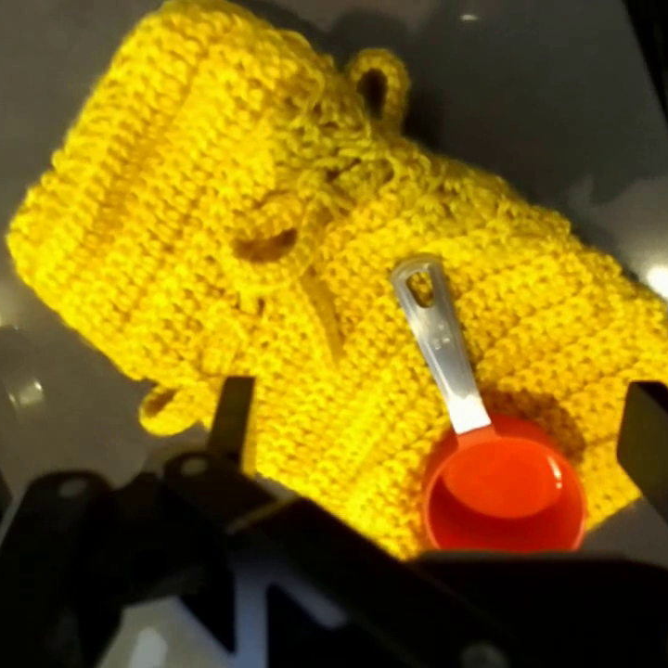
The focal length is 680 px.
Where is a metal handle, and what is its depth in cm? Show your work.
Location: (433, 321)
Opposite edges: (412, 258), (466, 431)
Span in pixels = √((466 - 412)² + (431 - 258)²) = 181 px
Actual span ≈ 7.1 cm
Distance from the camera = focal length · actual span / span in pixels = 680 · 7.1 / 181 = 26.7 cm
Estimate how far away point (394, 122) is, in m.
0.241
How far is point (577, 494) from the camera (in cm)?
27.1
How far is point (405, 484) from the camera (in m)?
0.278
